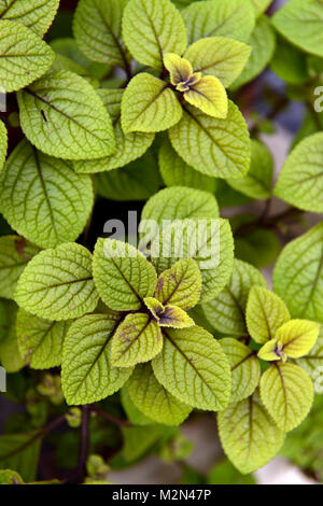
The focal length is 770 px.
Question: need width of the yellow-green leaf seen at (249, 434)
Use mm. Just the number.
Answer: 37

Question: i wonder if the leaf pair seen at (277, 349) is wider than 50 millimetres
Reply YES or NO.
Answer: NO

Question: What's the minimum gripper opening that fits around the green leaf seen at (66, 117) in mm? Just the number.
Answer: 42

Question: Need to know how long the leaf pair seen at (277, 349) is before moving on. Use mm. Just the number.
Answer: 73

